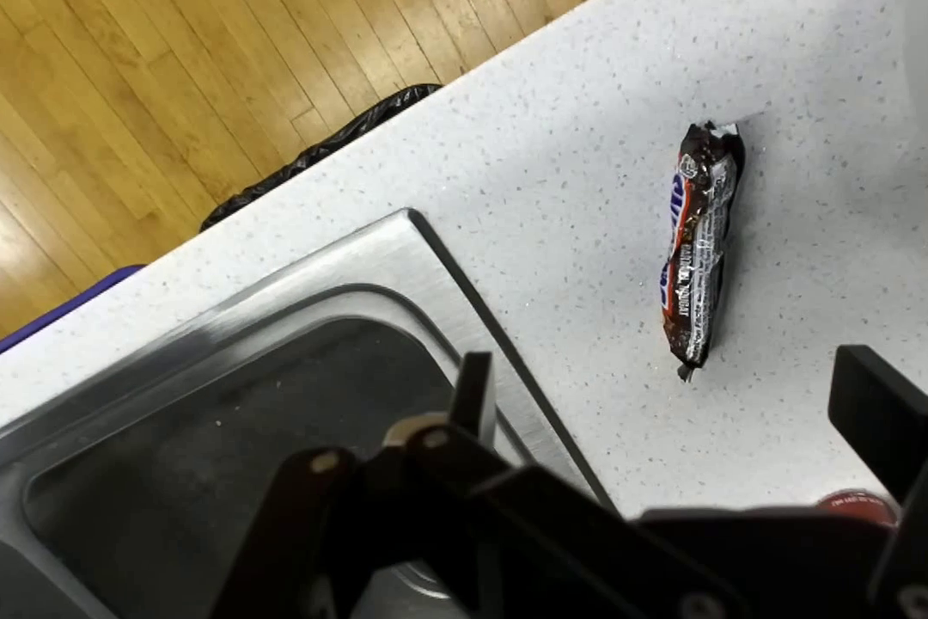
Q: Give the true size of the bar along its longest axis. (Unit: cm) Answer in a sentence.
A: In the real world, the longest dimension of the bar is about 12.1 centimeters.
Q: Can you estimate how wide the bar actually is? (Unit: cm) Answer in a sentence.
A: For the bar, the width is 3.0 centimeters.
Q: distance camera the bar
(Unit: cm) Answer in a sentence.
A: The estimated depth of the bar from the camera is 32.4 centimeters.
